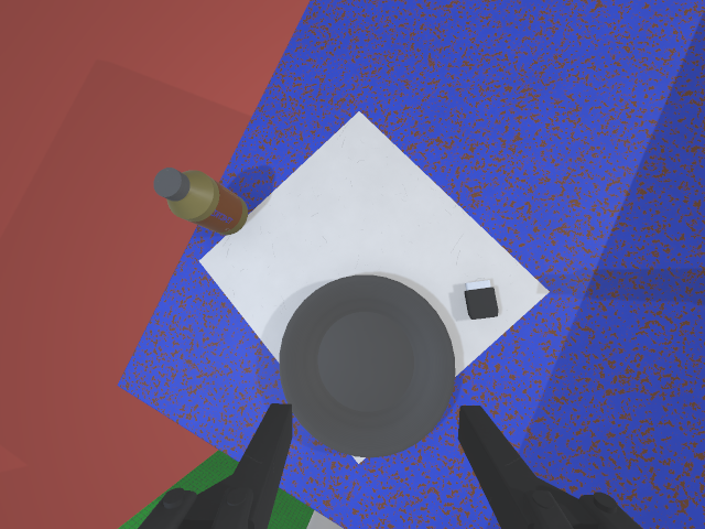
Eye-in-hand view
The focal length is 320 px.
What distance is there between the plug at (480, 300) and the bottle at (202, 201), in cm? approximately 31.5 centimetres
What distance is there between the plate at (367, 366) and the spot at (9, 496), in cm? approximately 206.9 centimetres
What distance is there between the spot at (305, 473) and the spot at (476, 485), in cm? approximately 18.6 centimetres
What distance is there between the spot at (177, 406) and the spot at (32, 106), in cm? approximately 219.4 centimetres
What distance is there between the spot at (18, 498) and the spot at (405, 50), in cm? approximately 224.9 centimetres
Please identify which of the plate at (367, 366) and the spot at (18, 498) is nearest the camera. the plate at (367, 366)
